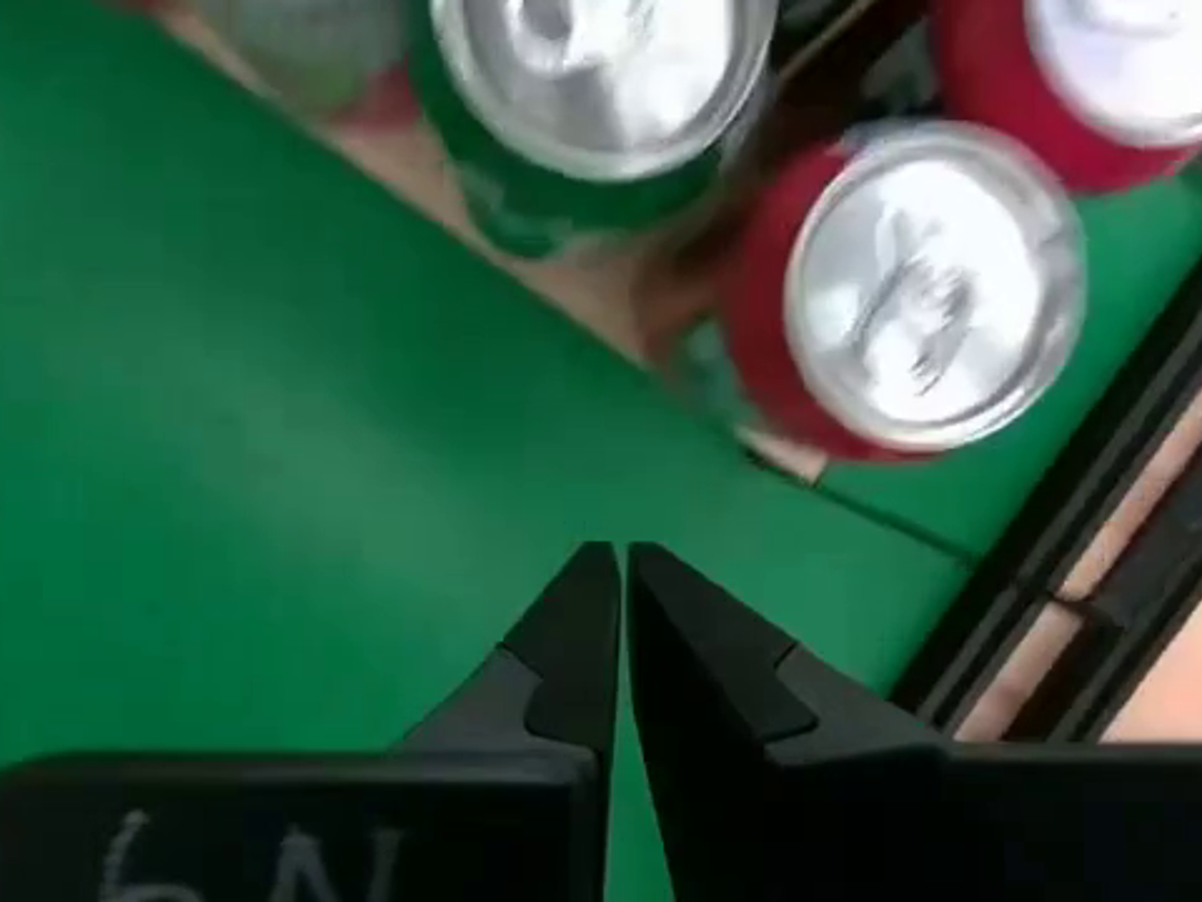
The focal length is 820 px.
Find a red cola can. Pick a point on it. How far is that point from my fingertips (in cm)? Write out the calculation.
Where the fingertips would meet: at (637, 587), depth: about 10.9 cm
Red cola can: at (905, 291), depth: about 14.1 cm
Forward = object depth - fingertip depth = 14.1 - 10.9 = 3.2 cm
Right of the fingertips: about 5.0 cm
Down from the fingertips: about -4.6 cm
Straight-line distance = sqrt(forward^2 + right^2 + down^2) = sqrt(3.2^2 + 5.0^2 + (-4.6)^2) = 7.5 cm
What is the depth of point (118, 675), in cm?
30.5
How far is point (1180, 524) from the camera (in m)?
0.323
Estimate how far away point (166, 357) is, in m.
0.293
